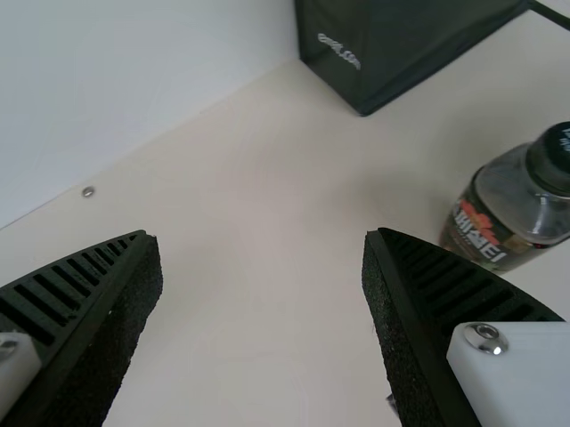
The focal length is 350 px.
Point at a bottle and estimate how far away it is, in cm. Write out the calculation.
Location: (508, 209)
Edges: (492, 160), (543, 252)
Apparent span = sqrt((543 - 492)^2 + (252 - 160)^2) = 105 px
Physical span: about 6.8 cm
Distance from the camera = focal length * physical span / apparent span = 350 * 6.8 / 105 = 22.7 cm
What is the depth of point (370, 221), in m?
0.355
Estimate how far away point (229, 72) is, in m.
0.424
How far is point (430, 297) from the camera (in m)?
0.085
